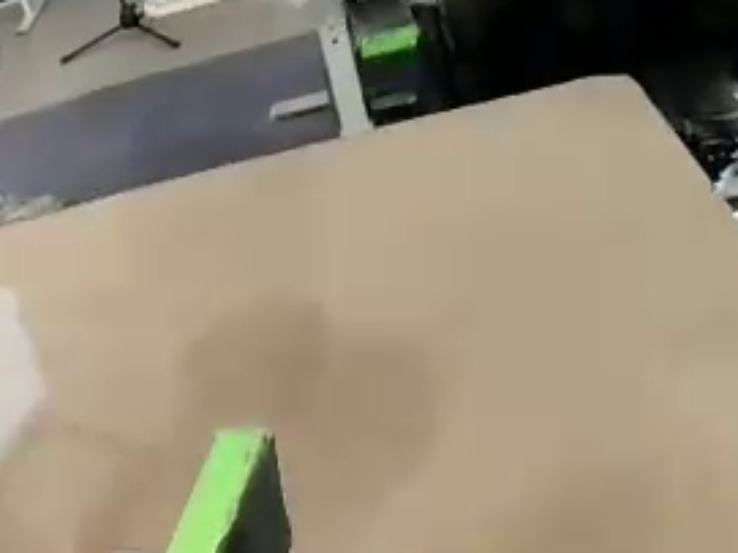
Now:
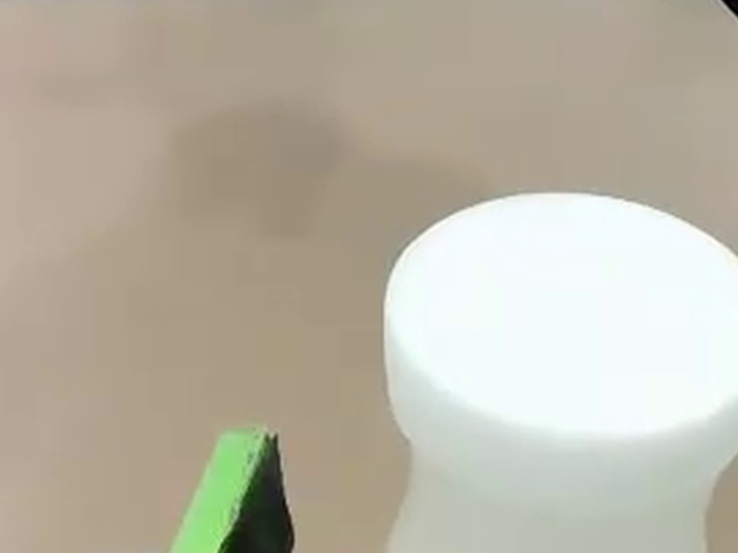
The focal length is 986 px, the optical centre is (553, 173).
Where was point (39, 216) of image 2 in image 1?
[99, 441]
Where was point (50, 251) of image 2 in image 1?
[113, 472]
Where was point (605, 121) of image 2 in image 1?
[535, 261]
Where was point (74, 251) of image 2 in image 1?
[131, 469]
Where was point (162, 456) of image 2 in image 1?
out of view
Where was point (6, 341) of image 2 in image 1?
out of view
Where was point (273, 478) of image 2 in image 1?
on the gripper
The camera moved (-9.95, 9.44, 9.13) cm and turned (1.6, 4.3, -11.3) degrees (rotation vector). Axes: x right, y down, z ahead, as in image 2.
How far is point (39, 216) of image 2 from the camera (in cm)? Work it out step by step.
Same point in image 1: (99, 441)
Lens distortion: too large to triangulate
Estimated depth ≈ 41.6 cm
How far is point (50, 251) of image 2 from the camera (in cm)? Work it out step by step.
Same point in image 1: (113, 472)
Lens distortion: too large to triangulate
Estimated depth ≈ 39.5 cm
